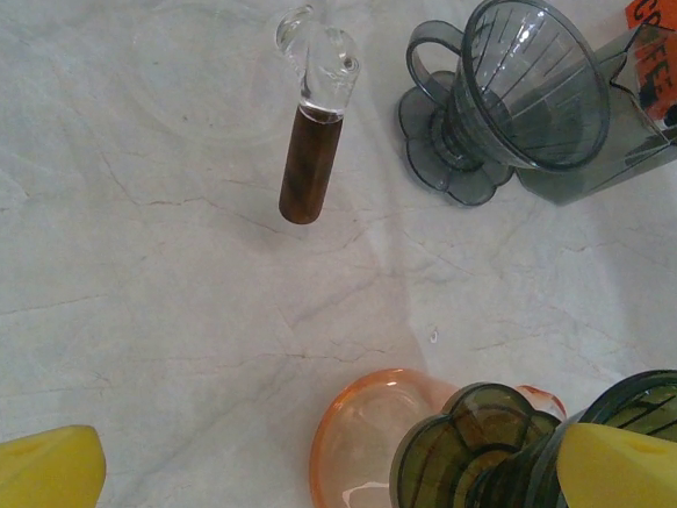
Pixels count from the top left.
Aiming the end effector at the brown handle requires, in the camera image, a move up.
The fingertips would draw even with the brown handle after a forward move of 5 inches.
